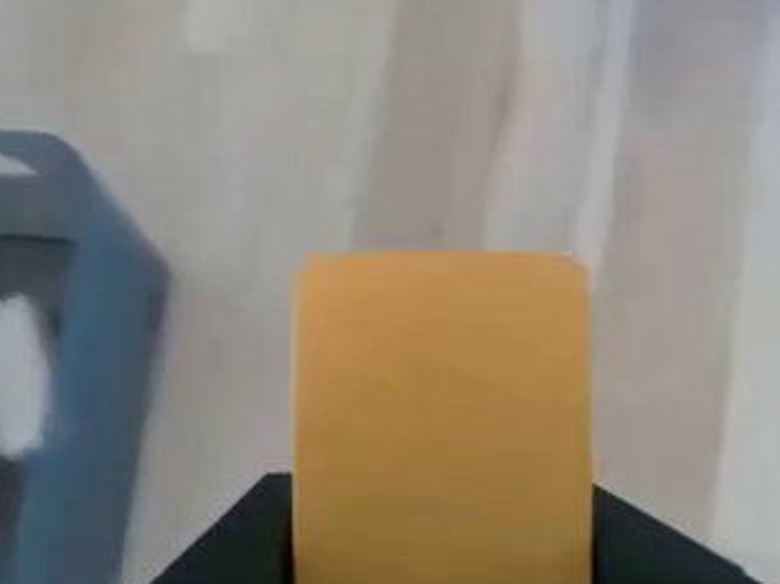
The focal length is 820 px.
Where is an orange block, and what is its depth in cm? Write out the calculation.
Location: (443, 443)
Edges: (295, 459), (590, 459)
Span in the image = 590 − 295 = 295 px
Physical span ≈ 3.1 cm
Depth = focal length × physical span / span in the image = 820 × 3.1 / 295 = 8.6 cm
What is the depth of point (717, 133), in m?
0.30
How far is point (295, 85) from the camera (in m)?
0.34
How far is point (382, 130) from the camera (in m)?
0.33
